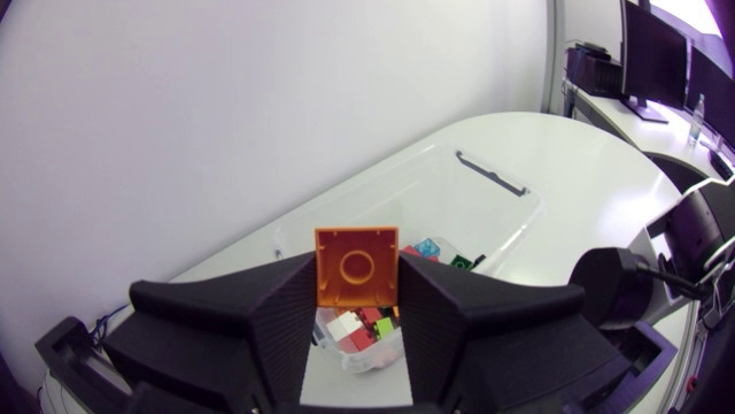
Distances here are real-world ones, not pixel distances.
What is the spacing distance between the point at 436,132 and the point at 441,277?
0.74 metres

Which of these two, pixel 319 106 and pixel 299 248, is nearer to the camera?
pixel 299 248

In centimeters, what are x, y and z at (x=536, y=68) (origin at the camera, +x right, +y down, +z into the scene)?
(97.2, -64.2, 105.0)

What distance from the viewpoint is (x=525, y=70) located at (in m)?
0.98

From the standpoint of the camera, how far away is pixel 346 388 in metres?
0.28

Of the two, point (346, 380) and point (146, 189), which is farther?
point (146, 189)

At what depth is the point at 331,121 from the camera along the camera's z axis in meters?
0.56

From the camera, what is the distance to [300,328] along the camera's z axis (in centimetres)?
7.2

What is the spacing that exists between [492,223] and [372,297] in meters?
0.31

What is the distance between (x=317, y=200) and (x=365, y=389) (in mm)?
423

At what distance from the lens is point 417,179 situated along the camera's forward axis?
0.37 m

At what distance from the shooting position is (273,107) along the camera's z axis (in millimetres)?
474

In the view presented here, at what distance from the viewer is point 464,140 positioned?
68.8 centimetres

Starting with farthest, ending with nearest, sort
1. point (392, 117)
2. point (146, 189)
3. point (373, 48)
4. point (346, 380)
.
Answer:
point (392, 117) → point (373, 48) → point (146, 189) → point (346, 380)

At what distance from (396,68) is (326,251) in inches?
23.52

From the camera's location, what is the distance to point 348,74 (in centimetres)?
53.0

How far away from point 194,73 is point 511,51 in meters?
1.12

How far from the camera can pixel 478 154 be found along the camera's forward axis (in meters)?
0.62

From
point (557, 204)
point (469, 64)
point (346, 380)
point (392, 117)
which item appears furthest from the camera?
point (469, 64)

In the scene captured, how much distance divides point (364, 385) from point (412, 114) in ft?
2.11

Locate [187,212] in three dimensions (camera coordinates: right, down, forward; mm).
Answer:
(-349, 51, 456)

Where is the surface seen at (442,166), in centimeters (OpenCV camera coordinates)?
(12.9, -3.2, 37.6)

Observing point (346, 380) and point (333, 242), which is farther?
point (346, 380)
